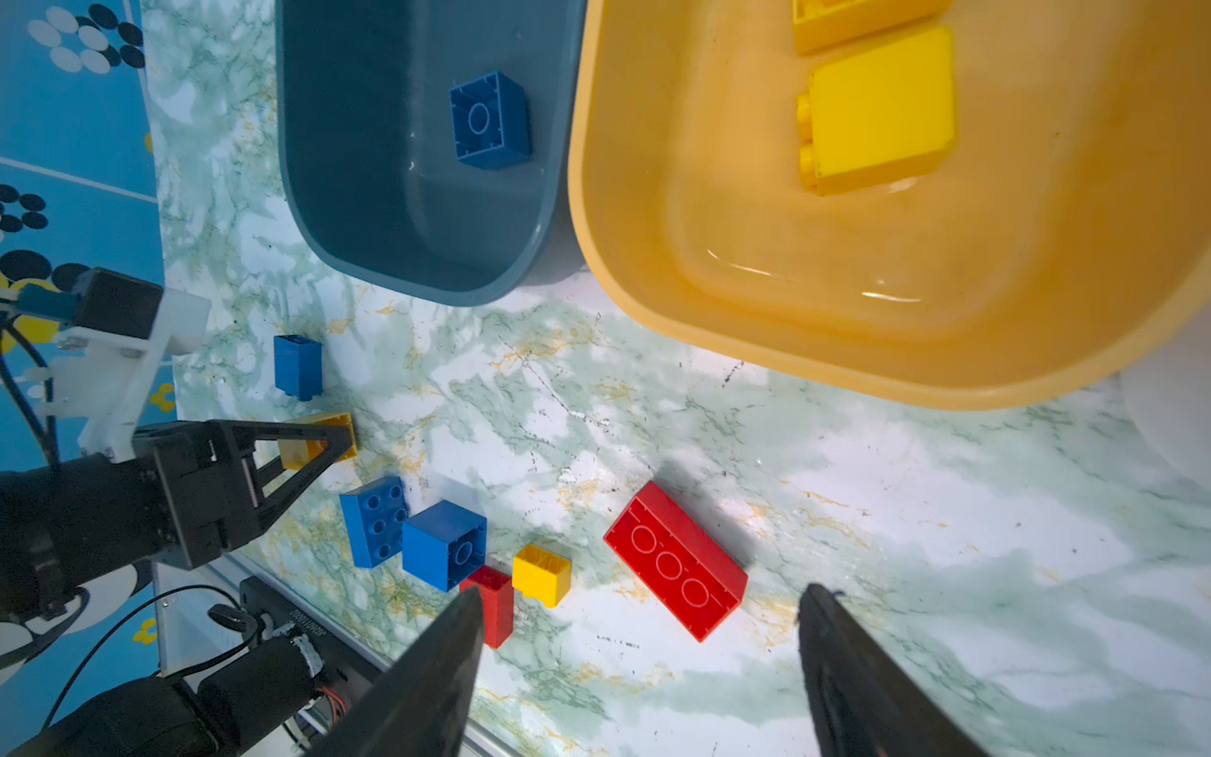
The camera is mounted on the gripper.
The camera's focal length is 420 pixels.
- Compared with the left side of the image, does the right side show more or less of the yellow tub at (977,285)?
- more
- As a diptych made by cutting this image in two, which panel shows the part of the yellow tub at (977,285), left or right?
- right
